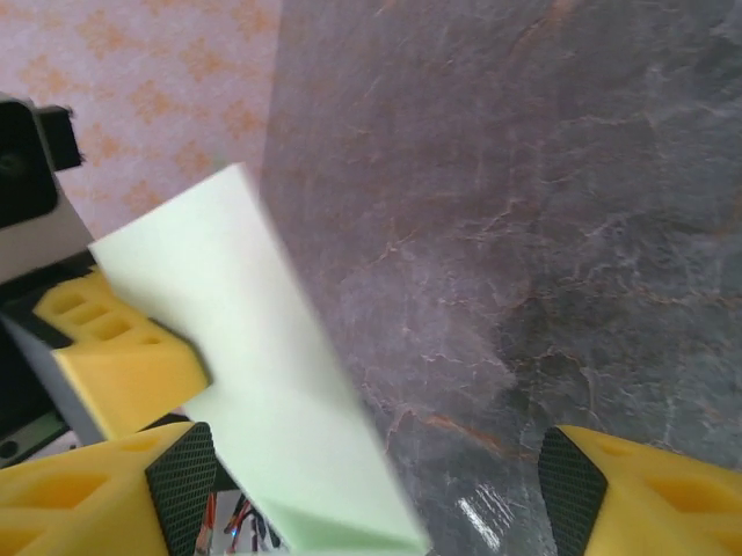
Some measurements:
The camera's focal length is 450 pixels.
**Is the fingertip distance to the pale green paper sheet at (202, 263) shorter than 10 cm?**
Yes.

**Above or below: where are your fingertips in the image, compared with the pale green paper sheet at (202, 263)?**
Below.

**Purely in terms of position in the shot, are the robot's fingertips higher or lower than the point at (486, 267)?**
Lower.

